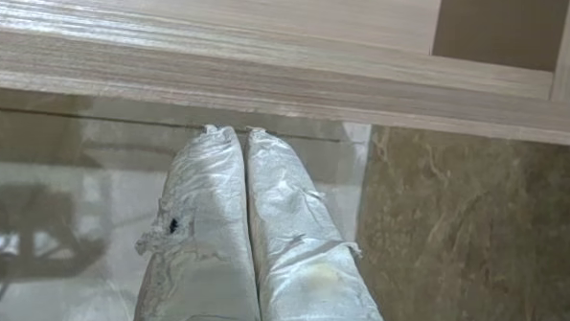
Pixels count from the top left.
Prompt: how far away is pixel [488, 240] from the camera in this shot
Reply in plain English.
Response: Roughly 60.7 cm.

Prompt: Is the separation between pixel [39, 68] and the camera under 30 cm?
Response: yes

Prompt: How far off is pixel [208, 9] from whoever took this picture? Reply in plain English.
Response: Somewhere near 41.3 cm.

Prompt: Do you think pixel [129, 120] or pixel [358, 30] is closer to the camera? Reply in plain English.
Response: Pixel [358, 30], I think.

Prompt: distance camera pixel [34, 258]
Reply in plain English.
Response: The camera is 64.3 cm from pixel [34, 258].

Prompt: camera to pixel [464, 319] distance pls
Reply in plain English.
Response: It's roughly 63.1 cm from the lens.

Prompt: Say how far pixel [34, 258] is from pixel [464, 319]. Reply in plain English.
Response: Around 45.1 cm.

